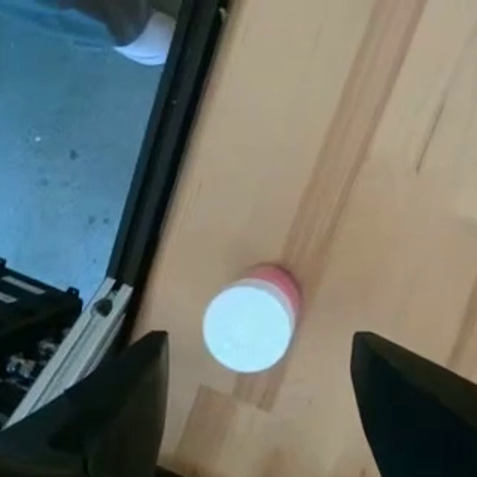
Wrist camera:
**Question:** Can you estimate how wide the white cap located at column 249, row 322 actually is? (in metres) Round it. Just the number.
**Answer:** 0.04

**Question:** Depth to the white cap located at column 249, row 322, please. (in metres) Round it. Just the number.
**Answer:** 0.21

